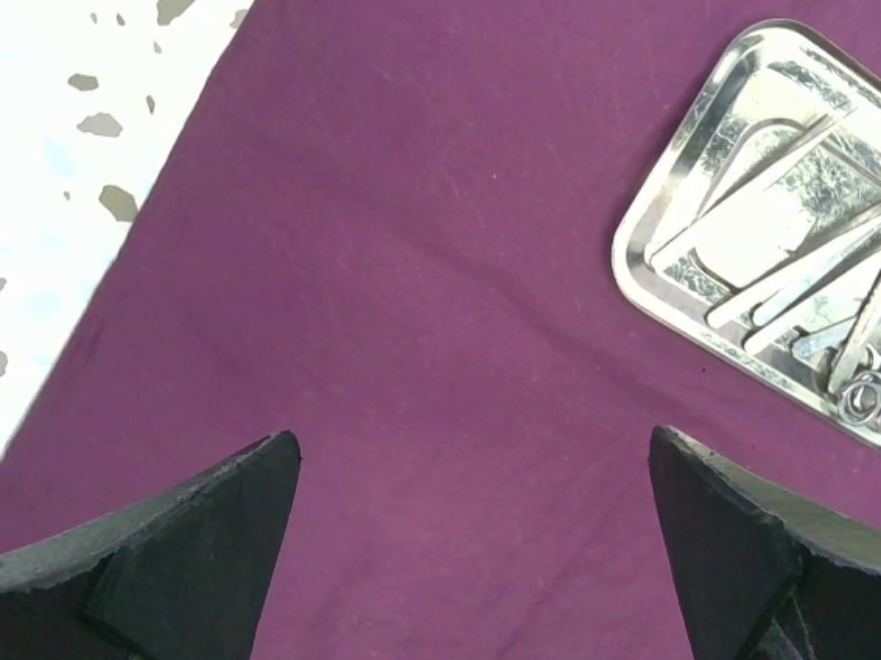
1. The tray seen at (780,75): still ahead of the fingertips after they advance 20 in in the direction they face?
no
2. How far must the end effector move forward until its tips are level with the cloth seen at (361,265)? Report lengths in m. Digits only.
0.163
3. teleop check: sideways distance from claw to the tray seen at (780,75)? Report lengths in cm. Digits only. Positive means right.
+15.3
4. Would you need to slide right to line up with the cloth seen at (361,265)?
no
